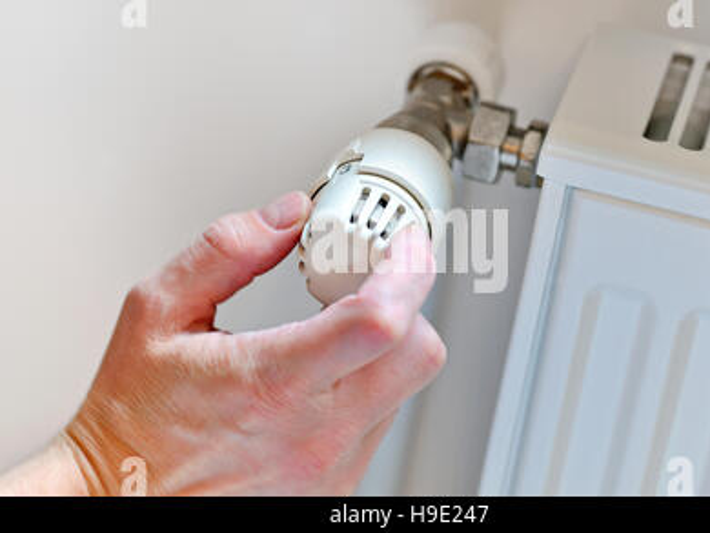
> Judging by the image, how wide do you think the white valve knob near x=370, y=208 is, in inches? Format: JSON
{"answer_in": 1.7}
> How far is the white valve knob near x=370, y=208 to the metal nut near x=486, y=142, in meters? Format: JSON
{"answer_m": 0.098}
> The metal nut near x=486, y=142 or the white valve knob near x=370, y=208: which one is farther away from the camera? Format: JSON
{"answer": "metal nut"}
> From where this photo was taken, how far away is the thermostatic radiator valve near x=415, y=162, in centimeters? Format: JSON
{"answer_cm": 56.2}
